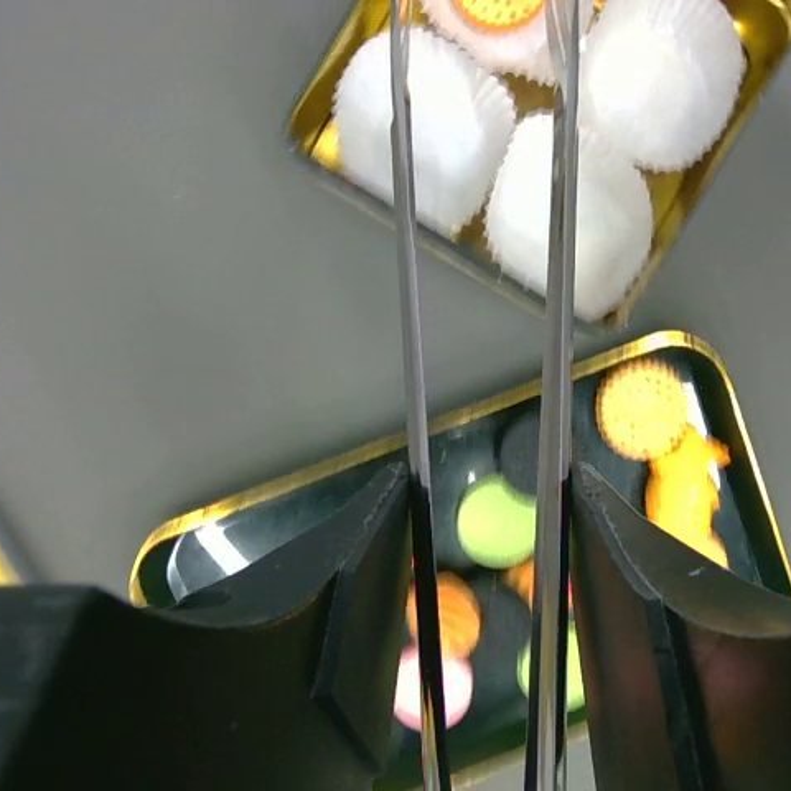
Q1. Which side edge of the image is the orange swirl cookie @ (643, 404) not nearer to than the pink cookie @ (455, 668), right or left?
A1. left

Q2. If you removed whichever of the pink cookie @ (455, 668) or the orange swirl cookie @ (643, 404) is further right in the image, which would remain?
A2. the pink cookie

